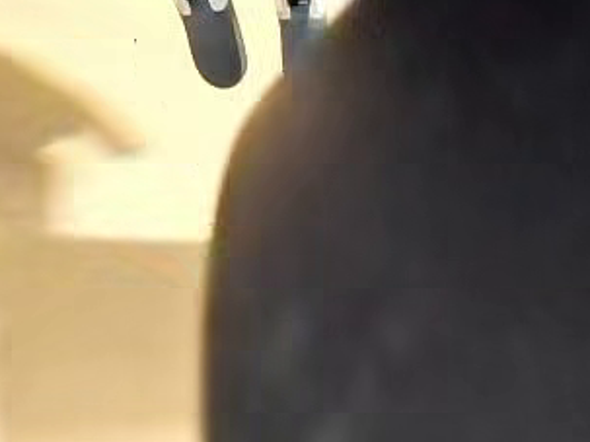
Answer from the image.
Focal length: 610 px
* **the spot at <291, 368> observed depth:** 2.5 in
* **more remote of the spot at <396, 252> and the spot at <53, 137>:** The spot at <53, 137>
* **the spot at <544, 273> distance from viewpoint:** 1.7 in
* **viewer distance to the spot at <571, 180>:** 1.7 in
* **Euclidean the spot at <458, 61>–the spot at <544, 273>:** 0.8 in
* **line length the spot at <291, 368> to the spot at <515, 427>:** 1.0 in
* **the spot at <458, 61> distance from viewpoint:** 2.0 in
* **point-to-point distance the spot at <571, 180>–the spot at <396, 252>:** 0.6 in
